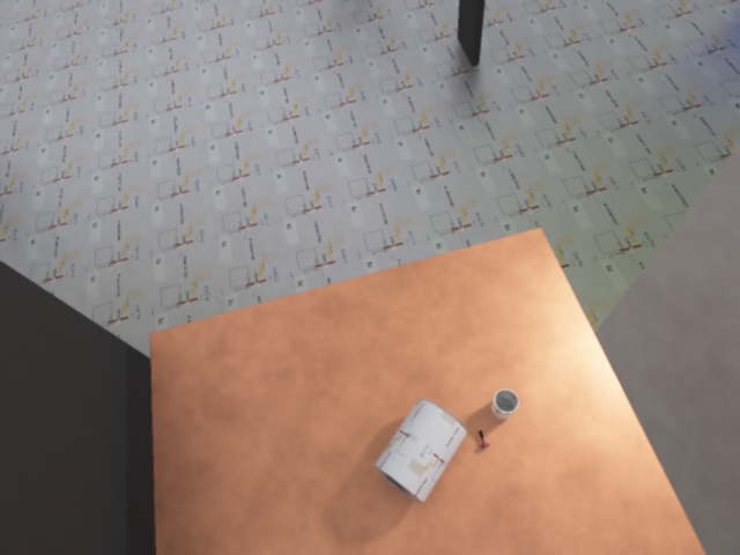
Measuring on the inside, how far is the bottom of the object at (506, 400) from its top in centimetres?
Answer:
4
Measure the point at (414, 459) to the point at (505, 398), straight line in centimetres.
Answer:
17
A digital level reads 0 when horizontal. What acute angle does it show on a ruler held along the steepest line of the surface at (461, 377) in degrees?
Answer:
0
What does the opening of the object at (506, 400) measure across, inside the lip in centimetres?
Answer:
3
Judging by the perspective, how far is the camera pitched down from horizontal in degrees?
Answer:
61
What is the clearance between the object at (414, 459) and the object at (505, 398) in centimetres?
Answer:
5
